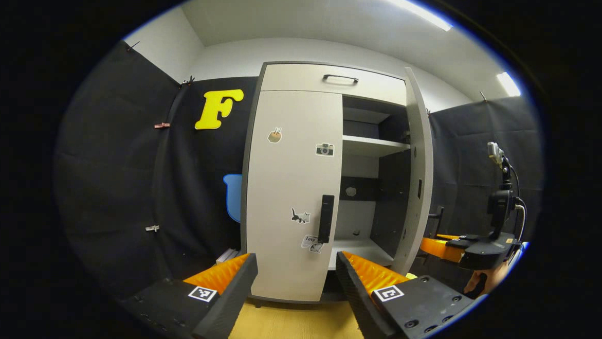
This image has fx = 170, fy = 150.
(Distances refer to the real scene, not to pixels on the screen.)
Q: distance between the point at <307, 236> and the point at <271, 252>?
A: Between the point at <307, 236> and the point at <271, 252>, the distance is 0.125 m.
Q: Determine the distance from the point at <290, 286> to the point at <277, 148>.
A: Going straight from the point at <290, 286> to the point at <277, 148> covers 0.518 m.
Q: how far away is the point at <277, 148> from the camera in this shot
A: Measured from the camera, the point at <277, 148> is 0.446 m away.
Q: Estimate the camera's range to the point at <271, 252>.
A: The point at <271, 252> appears at a camera distance of 0.428 m.
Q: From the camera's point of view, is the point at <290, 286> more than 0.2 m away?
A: yes
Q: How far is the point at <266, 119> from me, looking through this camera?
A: The range from the camera to the point at <266, 119> is 0.453 m.
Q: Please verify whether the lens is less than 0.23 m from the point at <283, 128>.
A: no
